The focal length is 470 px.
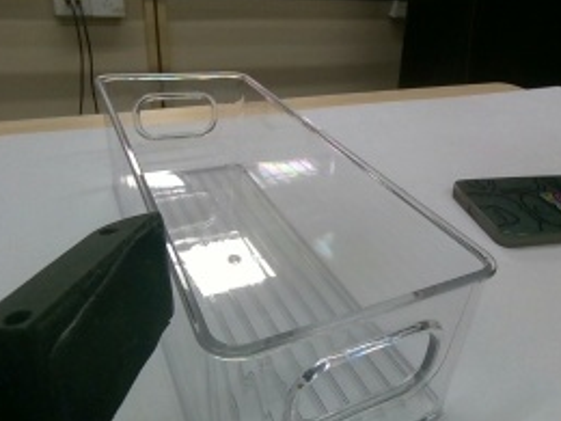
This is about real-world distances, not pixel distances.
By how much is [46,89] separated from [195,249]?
4.341 feet

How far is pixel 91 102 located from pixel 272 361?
150.9 centimetres

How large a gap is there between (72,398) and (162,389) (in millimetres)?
140

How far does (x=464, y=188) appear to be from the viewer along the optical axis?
1.100 ft

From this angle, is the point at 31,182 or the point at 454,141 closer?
the point at 31,182

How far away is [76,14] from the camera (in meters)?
1.33

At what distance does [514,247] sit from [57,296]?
0.29 metres

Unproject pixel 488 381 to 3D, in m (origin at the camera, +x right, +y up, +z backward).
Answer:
(0.091, -0.075, -0.196)

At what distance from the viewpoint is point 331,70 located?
190.1 cm

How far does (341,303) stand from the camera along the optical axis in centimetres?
23.9

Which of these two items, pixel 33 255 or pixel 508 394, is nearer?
pixel 508 394

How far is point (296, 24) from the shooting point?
1.72 metres

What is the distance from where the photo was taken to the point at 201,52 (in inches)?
62.84

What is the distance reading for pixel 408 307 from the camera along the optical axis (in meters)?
0.14

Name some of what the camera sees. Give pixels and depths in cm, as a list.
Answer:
- bin empty (313, 266): 26.4 cm

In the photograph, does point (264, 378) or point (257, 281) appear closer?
point (264, 378)

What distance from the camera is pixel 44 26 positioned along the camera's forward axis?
52.05 inches

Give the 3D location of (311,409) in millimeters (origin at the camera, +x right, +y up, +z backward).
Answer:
(13, -77, -183)
